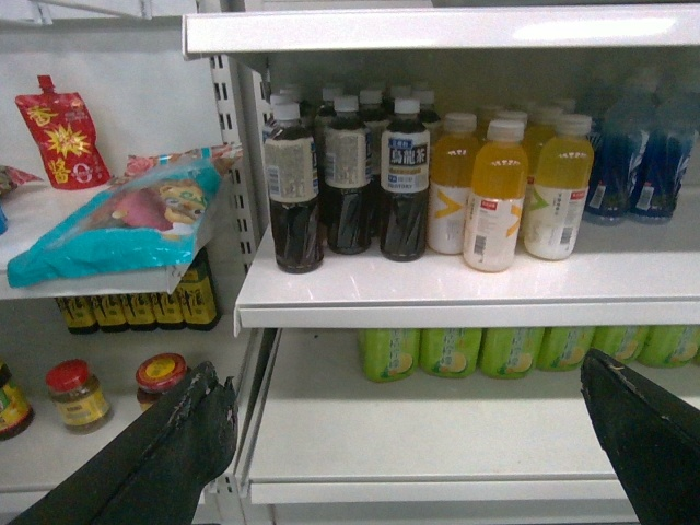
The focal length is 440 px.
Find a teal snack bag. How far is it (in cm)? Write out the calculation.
Pixel: (448, 349)
Opposite edges: (420, 352), (478, 352)
Span in pixels = 478 - 420 = 58 px
Actual span ~ 9.7 cm
Distance = focal length * actual span / span in pixels = 440 * 9.7 / 58 = 73.6 cm
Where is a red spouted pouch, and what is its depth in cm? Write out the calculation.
Pixel: (57, 117)
Opposite edges: (37, 144), (92, 120)
Span in pixels = sqrt((92 - 37)**2 + (144 - 120)**2) = 60 px
Actual span ~ 9.5 cm
Distance = focal length * actual span / span in pixels = 440 * 9.5 / 60 = 69.7 cm
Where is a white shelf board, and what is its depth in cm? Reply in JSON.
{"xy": [475, 438], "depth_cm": 67.1}
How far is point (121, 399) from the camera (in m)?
0.739
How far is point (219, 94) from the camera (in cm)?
74.3
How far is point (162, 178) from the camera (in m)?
0.620
